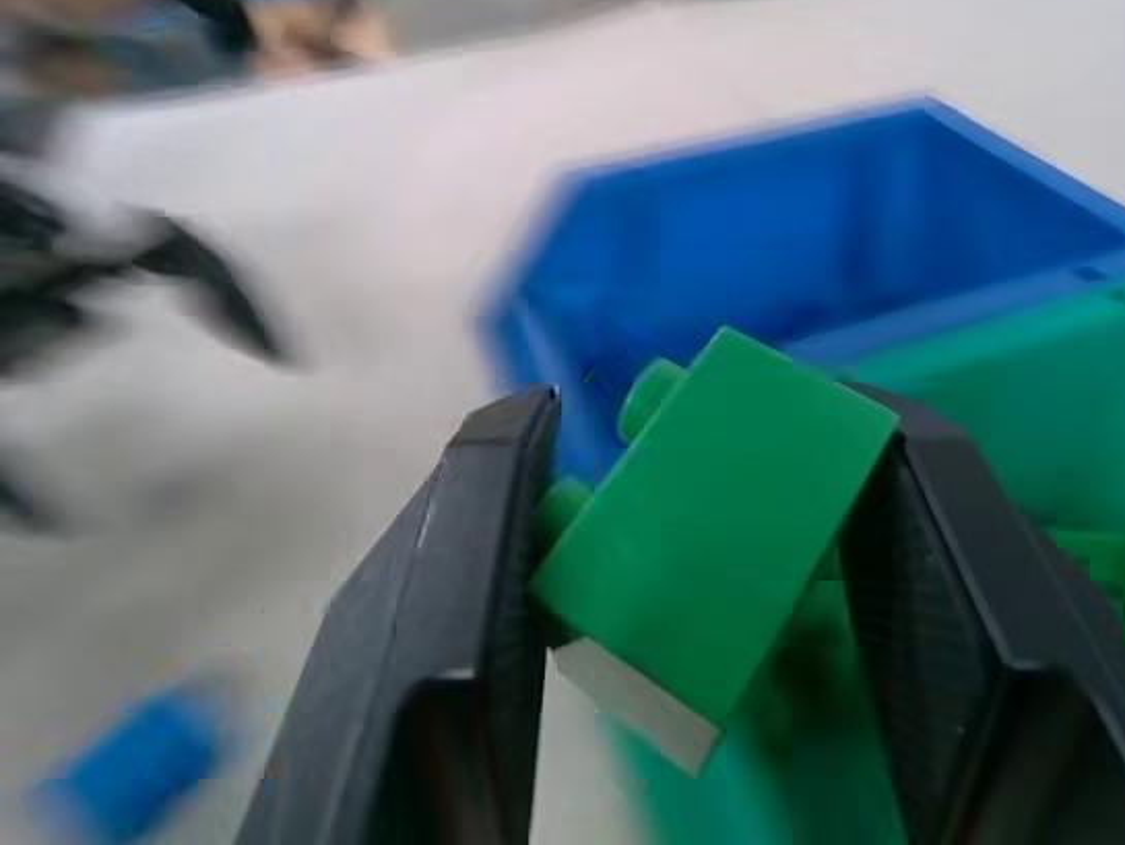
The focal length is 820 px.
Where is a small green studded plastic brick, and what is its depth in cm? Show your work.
Pixel: (711, 519)
Edges: (601, 484), (800, 597)
Size in the image = sqrt((800 - 601)**2 + (597 - 484)**2) = 229 px
Actual size ~ 2.0 cm
Depth = focal length * actual size / size in the image = 820 * 2.0 / 229 = 7.2 cm
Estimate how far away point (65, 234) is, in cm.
25.1
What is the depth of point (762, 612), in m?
0.070
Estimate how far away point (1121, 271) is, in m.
0.201
